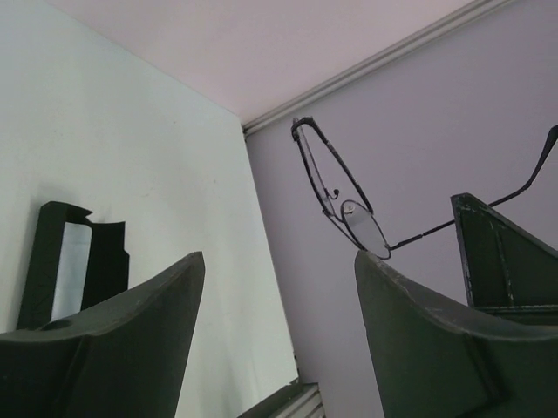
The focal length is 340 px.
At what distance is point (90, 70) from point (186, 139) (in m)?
0.215

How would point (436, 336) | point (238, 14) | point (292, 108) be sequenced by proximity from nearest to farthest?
point (436, 336) < point (238, 14) < point (292, 108)

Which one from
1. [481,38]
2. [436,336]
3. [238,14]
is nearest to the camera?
[436,336]

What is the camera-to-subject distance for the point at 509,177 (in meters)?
0.702

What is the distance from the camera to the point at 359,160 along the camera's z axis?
2.832ft

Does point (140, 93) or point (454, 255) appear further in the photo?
point (454, 255)

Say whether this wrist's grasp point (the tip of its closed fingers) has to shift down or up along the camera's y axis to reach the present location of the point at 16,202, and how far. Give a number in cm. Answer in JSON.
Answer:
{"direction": "up", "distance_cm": 2.8}

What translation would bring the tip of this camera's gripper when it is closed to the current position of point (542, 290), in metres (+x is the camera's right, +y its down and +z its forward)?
(0.160, 0.030, 0.055)

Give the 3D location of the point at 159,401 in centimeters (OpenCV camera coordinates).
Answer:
(-3.5, 5.3, 9.5)

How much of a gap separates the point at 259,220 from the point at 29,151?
0.528 metres

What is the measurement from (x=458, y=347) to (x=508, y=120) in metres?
0.821

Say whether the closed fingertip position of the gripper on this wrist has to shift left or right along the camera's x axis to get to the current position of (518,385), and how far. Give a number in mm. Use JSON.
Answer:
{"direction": "right", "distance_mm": 38}

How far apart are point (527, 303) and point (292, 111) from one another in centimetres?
84.3

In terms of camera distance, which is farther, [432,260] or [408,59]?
[408,59]

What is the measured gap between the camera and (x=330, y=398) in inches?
32.53

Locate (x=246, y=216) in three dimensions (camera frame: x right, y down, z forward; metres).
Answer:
(-0.086, 0.012, 0.827)

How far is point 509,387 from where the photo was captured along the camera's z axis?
0.054 m

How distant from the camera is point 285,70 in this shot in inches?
32.63

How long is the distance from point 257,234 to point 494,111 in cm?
60.0

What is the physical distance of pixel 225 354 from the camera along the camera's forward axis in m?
0.613

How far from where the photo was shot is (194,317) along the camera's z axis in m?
0.131

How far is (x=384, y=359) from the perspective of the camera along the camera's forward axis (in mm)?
108

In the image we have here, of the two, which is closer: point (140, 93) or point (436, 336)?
point (436, 336)

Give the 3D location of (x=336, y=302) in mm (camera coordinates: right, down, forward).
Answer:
(135, 227, 848)

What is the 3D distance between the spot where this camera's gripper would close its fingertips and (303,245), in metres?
0.764

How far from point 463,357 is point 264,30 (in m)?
0.750

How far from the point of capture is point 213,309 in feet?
2.048
